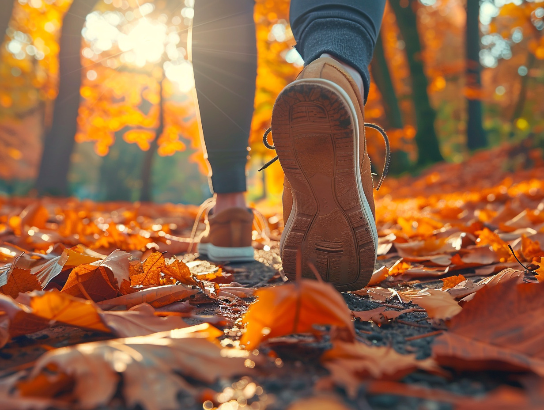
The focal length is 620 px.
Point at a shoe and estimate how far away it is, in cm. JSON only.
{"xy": [325, 177], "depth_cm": 72.9}
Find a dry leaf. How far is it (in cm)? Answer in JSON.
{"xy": [135, 366], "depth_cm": 49.0}
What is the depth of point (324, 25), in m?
0.818
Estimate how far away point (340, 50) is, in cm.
78.9
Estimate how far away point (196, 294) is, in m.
0.743
